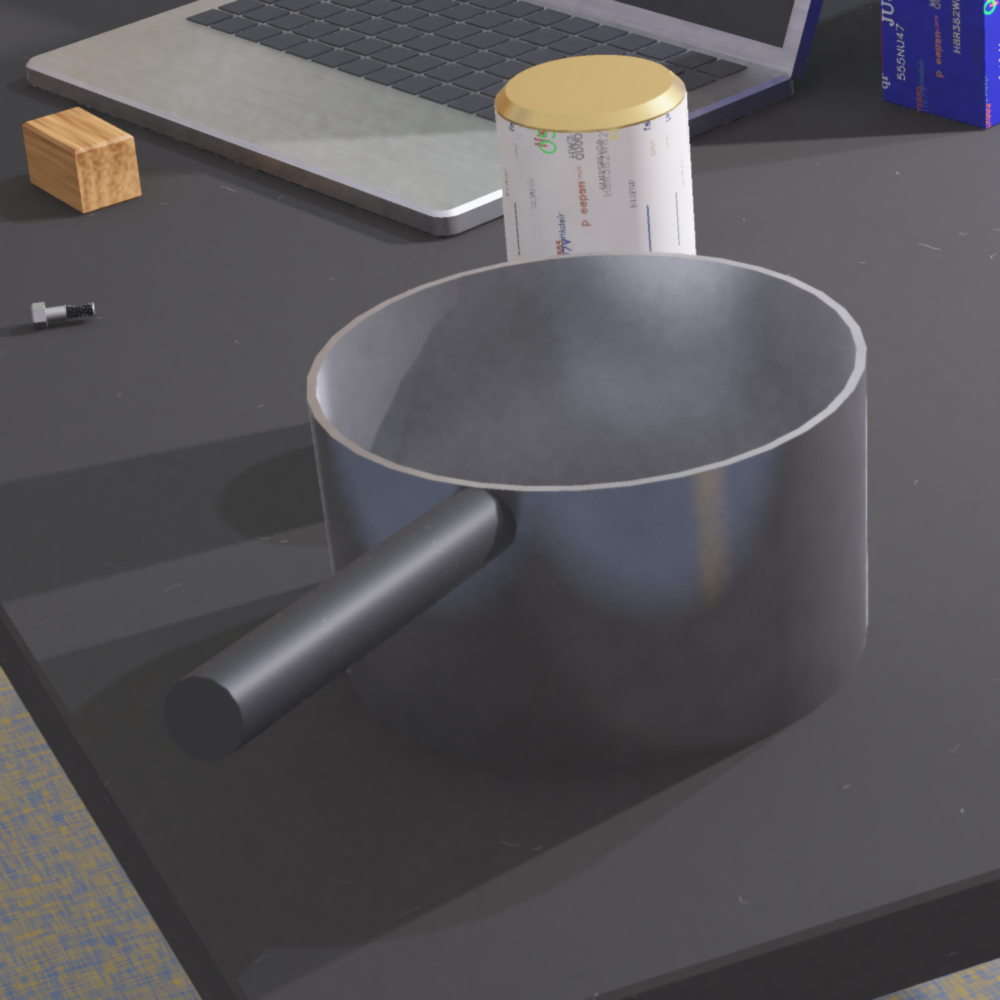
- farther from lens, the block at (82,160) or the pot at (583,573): the block
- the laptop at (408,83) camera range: 149 cm
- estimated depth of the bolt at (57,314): 132 cm
